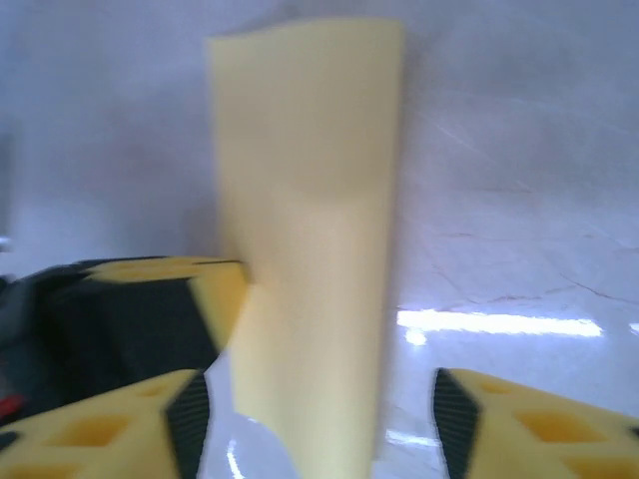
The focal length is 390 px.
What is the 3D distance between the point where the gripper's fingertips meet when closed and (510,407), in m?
0.041

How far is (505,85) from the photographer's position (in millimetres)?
121

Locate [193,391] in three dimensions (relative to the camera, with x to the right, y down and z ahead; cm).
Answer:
(-2.6, 3.3, 8.4)

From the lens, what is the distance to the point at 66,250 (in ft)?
0.812

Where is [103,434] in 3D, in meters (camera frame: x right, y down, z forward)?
(-0.039, 0.036, 0.071)

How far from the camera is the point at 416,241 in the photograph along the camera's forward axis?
0.491ft

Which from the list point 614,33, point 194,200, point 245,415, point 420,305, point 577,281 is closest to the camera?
point 614,33

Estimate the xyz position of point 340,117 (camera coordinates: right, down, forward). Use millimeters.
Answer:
(10, -46, 146)

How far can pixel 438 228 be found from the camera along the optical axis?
0.474 ft

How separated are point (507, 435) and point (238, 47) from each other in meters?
0.154

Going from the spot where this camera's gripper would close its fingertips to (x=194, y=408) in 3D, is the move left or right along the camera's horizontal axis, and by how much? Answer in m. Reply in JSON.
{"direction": "left", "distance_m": 0.028}

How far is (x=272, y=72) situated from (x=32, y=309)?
11.9 centimetres

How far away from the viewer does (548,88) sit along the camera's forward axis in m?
0.117

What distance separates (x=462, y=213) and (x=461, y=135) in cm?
2.7

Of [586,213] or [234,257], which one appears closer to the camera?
[586,213]

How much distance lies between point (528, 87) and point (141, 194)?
0.178 meters

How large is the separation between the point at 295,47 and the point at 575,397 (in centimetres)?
16.6

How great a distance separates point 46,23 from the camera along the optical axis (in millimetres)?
191

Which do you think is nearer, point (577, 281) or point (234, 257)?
point (577, 281)

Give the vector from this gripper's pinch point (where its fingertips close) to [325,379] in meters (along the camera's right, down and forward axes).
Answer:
(0.004, 0.033, 0.100)

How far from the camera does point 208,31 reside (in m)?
0.157

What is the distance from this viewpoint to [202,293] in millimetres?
152

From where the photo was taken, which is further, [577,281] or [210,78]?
[210,78]

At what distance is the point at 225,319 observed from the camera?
0.164 m

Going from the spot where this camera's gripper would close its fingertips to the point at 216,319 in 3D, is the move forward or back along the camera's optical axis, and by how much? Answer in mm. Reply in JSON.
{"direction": "forward", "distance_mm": 65}

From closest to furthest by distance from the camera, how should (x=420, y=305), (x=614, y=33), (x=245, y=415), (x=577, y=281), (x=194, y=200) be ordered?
1. (x=614, y=33)
2. (x=577, y=281)
3. (x=420, y=305)
4. (x=194, y=200)
5. (x=245, y=415)

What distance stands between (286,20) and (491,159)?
0.088 meters
